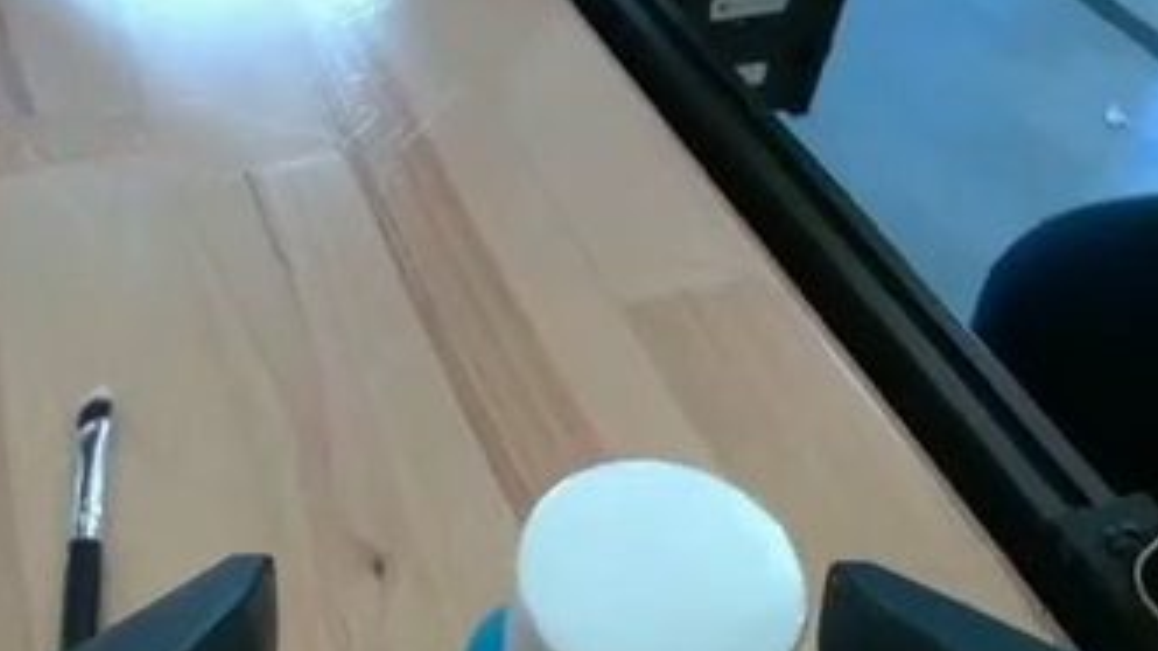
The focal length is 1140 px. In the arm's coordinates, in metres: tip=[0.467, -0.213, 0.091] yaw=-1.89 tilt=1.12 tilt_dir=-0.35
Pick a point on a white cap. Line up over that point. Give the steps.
White cap: pixel (659, 582)
Going straight down, the gripper lands at: (545, 607)
Error right in the picture ≈ 0.009 m
Error up in the picture ≈ -0.002 m
Picture right, in the arm's axes = (cos(yaw), sin(yaw)) = (cos(-1.89), sin(-1.89)) = (-0.314, -0.949)
Picture up, in the arm's axes = (-sin(yaw), cos(yaw)) = (0.949, -0.314)
Move = error right * picture right + error up * picture up = 0.009 * (-0.314, -0.949) + (-0.002) * (0.949, -0.314) = (-0.005, -0.008) m
Goal = tip + move = (0.467, -0.213) + (-0.005, -0.008) = (0.462, -0.221) m
Distance to move = sqrt((-0.005)^2 + (-0.008)^2) = 0.009 m
Lined up before the move (within 0.02 m)? 0.009 < 0.02, so yes
